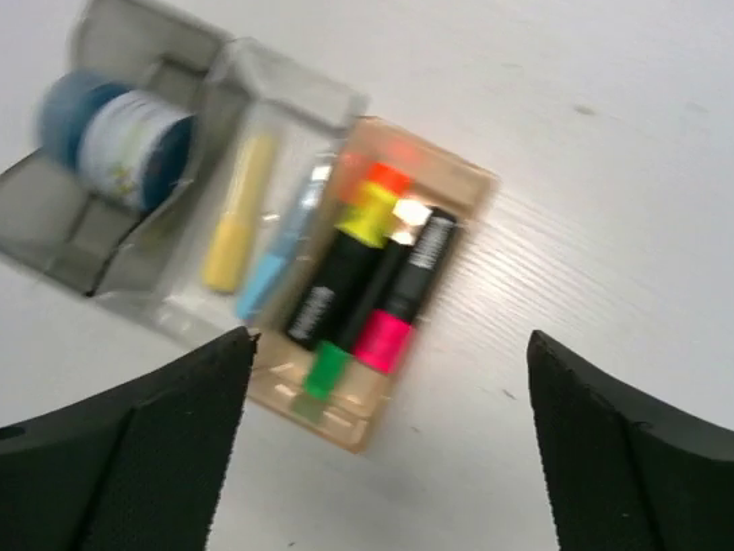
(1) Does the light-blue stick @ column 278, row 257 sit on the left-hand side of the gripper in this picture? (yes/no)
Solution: yes
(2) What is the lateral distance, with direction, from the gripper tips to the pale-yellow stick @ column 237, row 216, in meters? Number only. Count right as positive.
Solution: -0.105
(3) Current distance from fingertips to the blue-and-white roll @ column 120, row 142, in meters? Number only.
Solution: 0.215
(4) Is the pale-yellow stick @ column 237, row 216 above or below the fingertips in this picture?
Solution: above
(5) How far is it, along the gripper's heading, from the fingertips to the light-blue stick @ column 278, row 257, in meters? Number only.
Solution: 0.134
